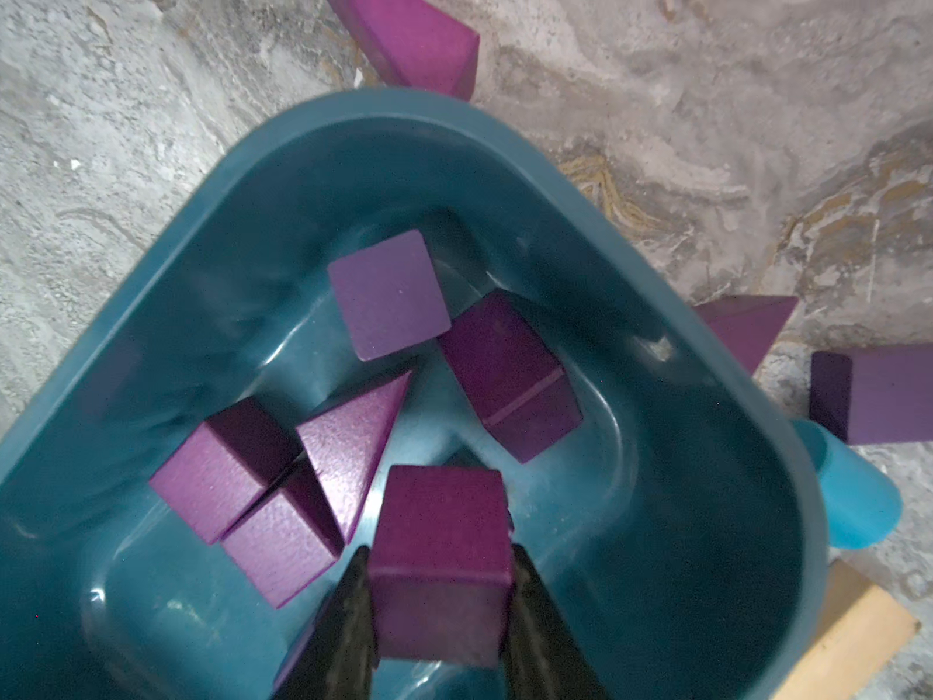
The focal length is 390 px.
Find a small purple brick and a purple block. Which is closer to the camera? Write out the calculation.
Small purple brick: pixel (346, 433), depth ≈ 12.2 cm
Purple block: pixel (440, 562), depth ≈ 7.9 cm
Comparison: 7.9 < 12.2
Closer to the camera: purple block
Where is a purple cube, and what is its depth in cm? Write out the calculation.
Position in the image: (238, 453)
Opposite edges: (192, 433), (258, 498)
Apparent size = √((258 − 192)² + (498 − 433)²) = 93 px
Real size ≈ 2.8 cm
Depth = focal length × real size ÷ apparent size = 390 × 2.8 ÷ 93 = 11.7 cm
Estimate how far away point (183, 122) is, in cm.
14.4
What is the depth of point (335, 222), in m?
0.124
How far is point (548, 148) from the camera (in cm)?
13.9
